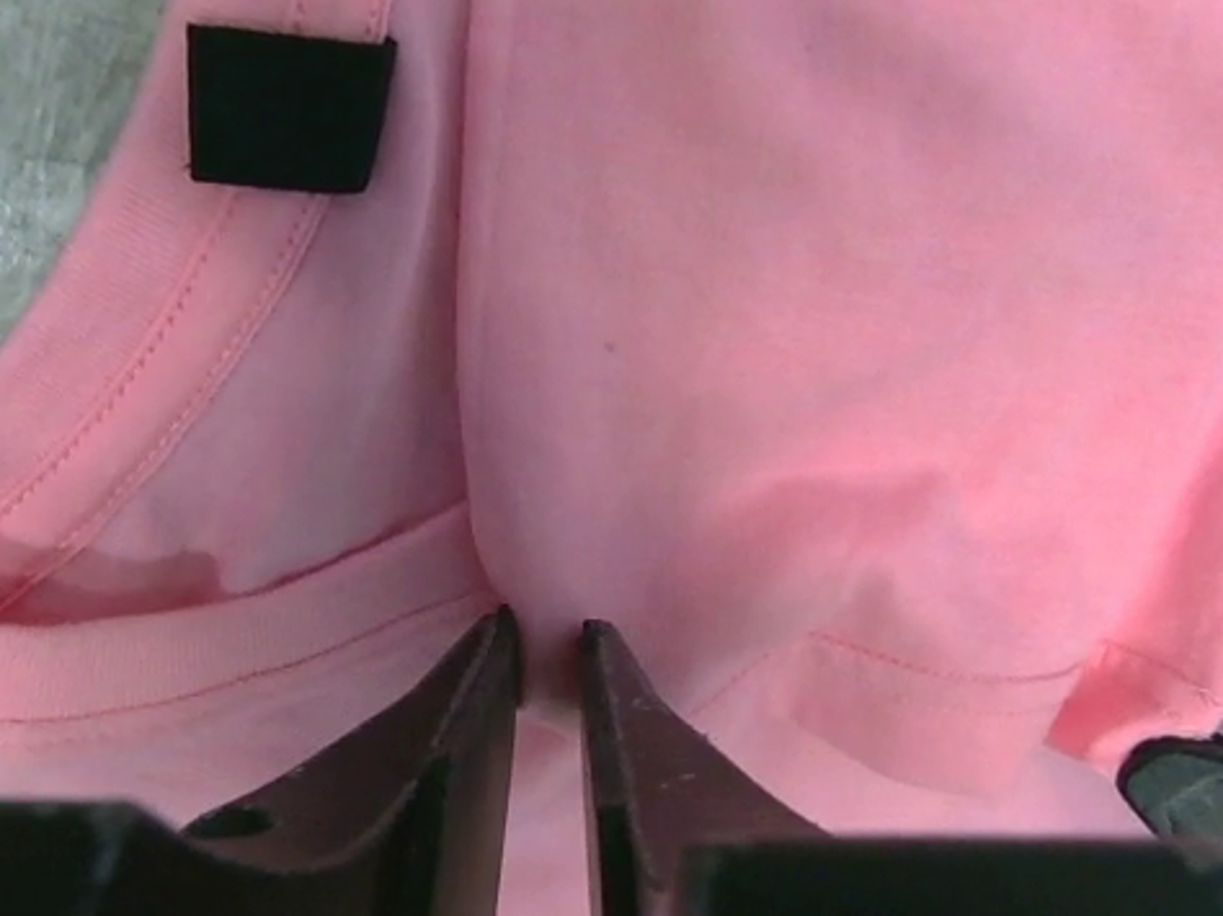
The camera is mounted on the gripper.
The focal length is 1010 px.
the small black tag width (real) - 0.020 m
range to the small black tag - 0.106 m
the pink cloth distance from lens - 0.149 m
